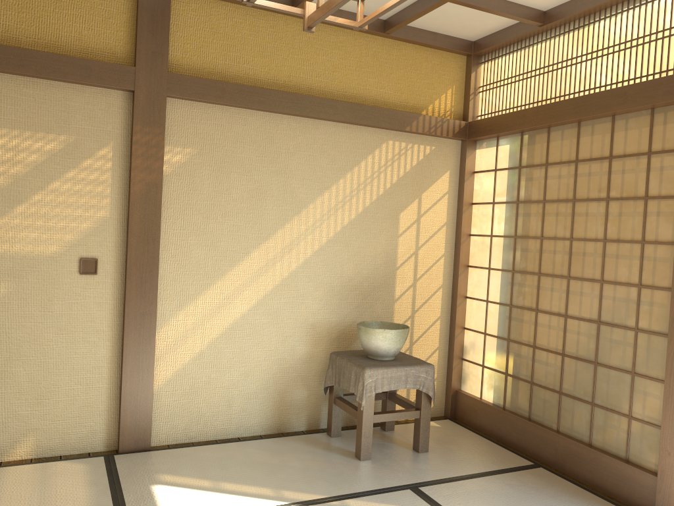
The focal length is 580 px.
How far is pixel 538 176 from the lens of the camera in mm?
4039

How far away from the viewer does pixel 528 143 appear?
4137 mm

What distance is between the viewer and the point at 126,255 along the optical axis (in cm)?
359

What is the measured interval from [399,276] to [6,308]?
2.64 m

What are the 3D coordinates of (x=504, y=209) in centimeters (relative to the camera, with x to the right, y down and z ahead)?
(124, -32, 433)

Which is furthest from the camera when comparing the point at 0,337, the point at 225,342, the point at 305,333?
the point at 305,333

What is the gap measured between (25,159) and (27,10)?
2.77 ft

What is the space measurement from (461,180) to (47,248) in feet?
9.89

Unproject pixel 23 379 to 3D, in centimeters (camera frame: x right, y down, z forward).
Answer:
(-184, 74, 342)

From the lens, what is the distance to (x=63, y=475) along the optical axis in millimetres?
3242

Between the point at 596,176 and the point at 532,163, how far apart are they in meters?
0.56

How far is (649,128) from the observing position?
10.8 ft

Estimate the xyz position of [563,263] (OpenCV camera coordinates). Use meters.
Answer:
(1.48, 0.07, 3.81)

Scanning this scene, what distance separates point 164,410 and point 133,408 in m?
0.22

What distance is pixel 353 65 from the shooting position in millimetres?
4231

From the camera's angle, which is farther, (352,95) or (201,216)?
(352,95)

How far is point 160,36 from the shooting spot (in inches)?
141

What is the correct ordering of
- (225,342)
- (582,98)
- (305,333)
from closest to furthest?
(582,98) → (225,342) → (305,333)

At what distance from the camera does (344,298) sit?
4.30m

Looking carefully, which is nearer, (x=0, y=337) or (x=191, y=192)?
(x=0, y=337)

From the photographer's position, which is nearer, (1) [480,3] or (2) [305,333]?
(1) [480,3]

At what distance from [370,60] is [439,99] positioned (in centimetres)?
66

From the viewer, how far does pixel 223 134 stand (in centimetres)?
385
